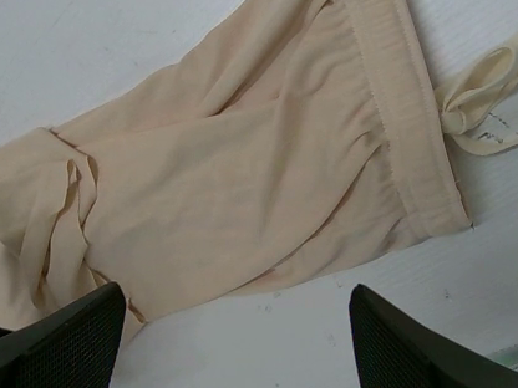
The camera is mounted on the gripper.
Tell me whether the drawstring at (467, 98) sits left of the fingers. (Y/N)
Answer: N
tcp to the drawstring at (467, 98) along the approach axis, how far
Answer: 5.9 inches
